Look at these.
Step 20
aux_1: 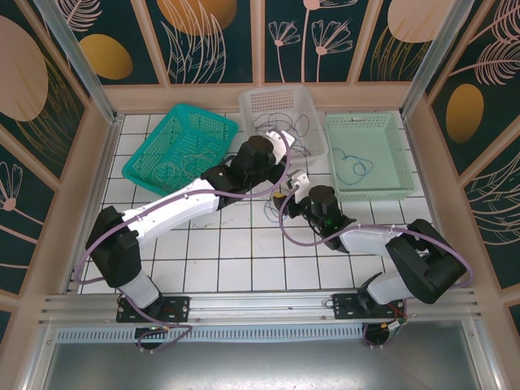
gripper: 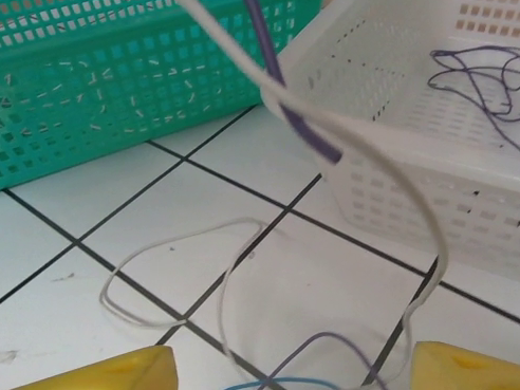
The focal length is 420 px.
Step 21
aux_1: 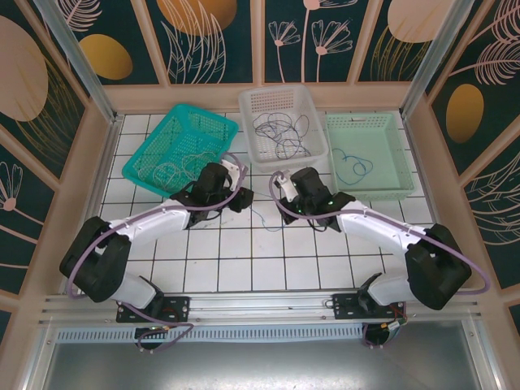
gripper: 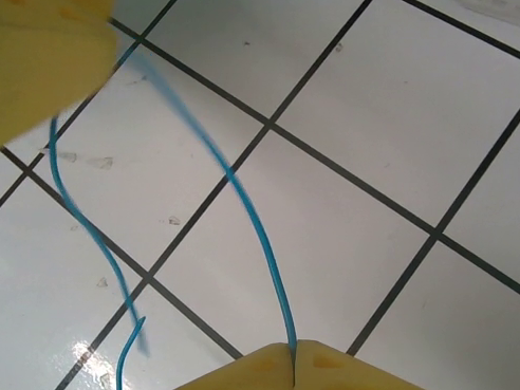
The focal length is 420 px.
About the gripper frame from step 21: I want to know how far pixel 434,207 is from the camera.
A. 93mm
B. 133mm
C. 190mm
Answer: C. 190mm
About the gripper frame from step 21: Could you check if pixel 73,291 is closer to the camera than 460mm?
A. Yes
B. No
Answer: A. Yes
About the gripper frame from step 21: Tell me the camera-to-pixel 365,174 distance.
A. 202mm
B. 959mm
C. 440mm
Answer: A. 202mm
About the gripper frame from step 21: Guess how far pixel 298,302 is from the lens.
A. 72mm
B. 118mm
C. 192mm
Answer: C. 192mm
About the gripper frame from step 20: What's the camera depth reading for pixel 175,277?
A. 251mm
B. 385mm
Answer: A. 251mm
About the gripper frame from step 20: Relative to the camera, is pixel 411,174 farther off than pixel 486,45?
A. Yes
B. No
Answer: B. No
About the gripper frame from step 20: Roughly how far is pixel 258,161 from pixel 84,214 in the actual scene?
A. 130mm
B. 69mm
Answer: A. 130mm
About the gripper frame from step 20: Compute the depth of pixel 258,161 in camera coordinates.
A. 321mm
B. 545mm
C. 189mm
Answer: A. 321mm
